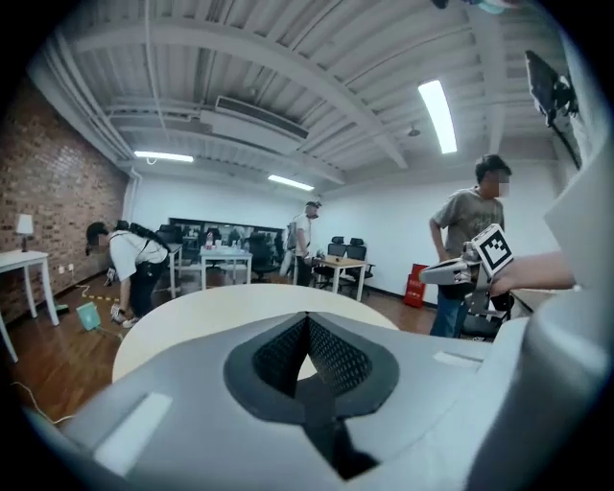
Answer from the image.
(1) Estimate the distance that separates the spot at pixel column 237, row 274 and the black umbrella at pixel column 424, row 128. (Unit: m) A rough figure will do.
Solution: not found
(2) I'd like the distance from the camera to the spot at pixel column 245, row 256. (Unit: m) A rough figure will do.
Solution: 2.2
(3) What distance separates the spot at pixel column 411, row 326 from the camera (m)? A rough figure will do.
Solution: 1.6
